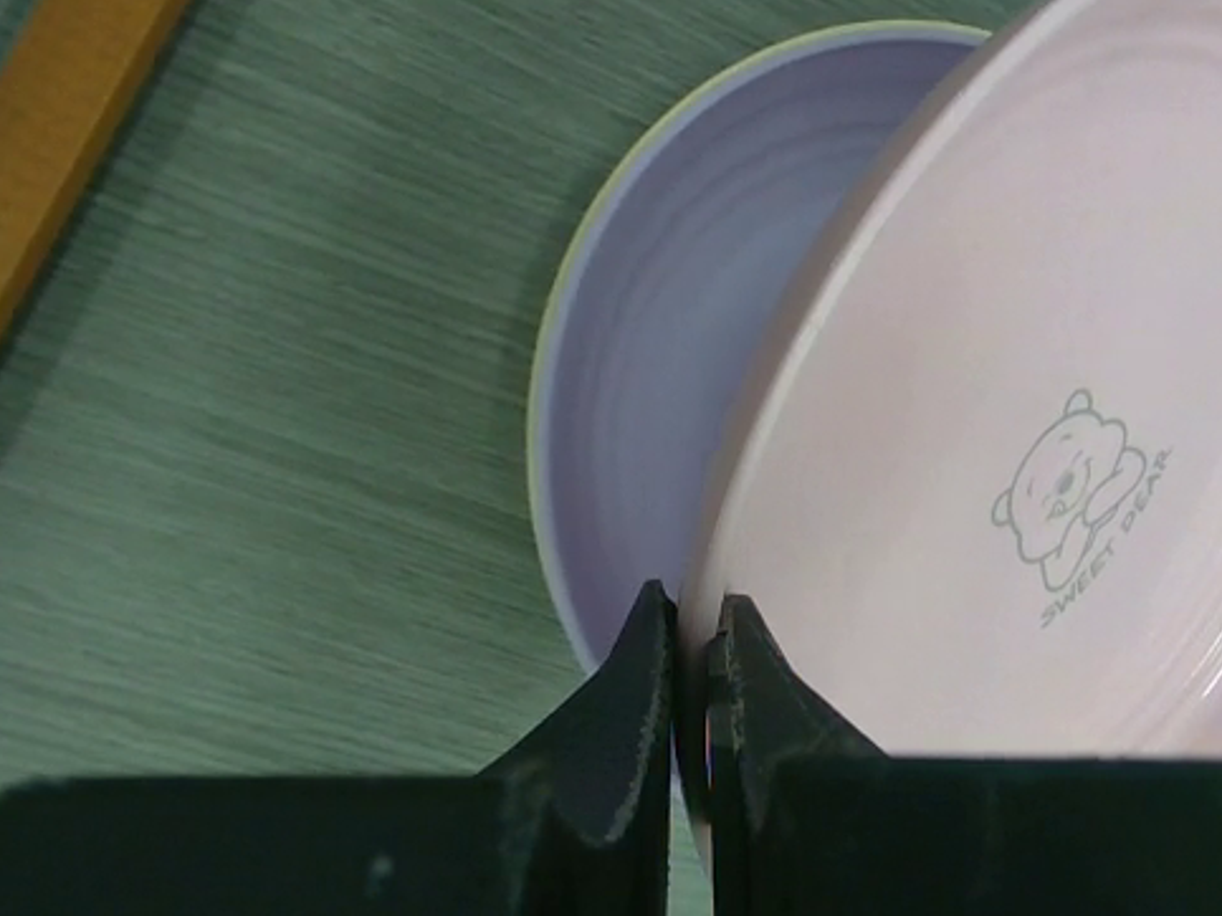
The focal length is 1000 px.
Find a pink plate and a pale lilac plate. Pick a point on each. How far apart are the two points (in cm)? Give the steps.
Pink plate: pixel (1071, 476), depth ~ 18.9 cm
Pale lilac plate: pixel (689, 244), depth ~ 25.3 cm
Offset in the image plane ~ 9.6 cm
Depth offset = 25.3 - 18.9 = 6.4 cm
Straight-line distance = sqrt(offset in the image plane**2 + depth offset**2) = sqrt(9.6**2 + 6.4**2) = 11.5 cm
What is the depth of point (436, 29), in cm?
23.6
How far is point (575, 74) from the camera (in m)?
0.24
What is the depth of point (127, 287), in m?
0.22
